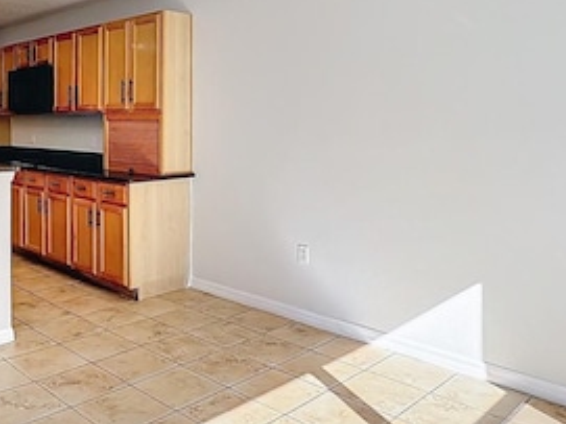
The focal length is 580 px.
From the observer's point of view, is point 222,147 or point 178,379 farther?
point 222,147

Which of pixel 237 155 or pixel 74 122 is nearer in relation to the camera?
pixel 237 155

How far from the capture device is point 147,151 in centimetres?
460

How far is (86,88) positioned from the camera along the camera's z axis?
4.87 metres

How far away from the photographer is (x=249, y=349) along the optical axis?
3.59 m

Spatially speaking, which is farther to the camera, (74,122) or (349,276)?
(74,122)

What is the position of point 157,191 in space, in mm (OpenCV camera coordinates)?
(-982, -165, 4420)

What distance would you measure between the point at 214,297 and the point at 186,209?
0.71 metres

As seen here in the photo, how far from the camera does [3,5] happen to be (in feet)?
16.7

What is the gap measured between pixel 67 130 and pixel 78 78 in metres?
1.06

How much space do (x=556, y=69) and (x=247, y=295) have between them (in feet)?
8.08

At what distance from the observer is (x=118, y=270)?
14.3ft

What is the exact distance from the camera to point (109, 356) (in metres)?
3.33

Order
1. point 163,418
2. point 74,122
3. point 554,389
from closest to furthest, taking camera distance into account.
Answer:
point 163,418 < point 554,389 < point 74,122

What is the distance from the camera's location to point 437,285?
11.5ft

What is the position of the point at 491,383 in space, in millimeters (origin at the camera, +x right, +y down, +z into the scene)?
(994, 823, 3396)

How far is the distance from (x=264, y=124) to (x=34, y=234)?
8.38ft

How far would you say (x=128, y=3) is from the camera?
4.87 m

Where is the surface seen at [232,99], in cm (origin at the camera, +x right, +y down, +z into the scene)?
(-39, -85, 430)

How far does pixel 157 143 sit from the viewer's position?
4467 millimetres

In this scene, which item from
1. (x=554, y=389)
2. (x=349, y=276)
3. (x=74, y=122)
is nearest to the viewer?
(x=554, y=389)

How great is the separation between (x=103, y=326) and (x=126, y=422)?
1.24 metres

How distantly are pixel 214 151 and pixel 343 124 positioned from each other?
1184mm
